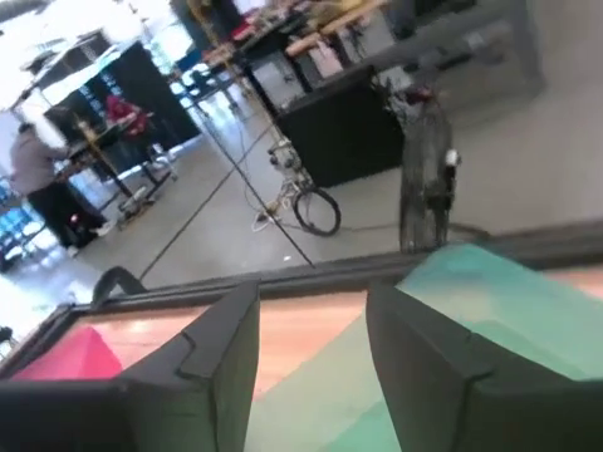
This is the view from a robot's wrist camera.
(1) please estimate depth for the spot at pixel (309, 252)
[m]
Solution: Roughly 2.157 m
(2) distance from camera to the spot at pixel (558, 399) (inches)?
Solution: Roughly 1.8 in
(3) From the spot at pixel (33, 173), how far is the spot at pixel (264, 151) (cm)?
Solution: Roughly 233.4 cm
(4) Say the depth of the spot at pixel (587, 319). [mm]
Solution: Roughly 270 mm
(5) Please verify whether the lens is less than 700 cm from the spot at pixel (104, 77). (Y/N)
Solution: Y
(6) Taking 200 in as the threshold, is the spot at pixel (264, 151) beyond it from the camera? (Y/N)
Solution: N
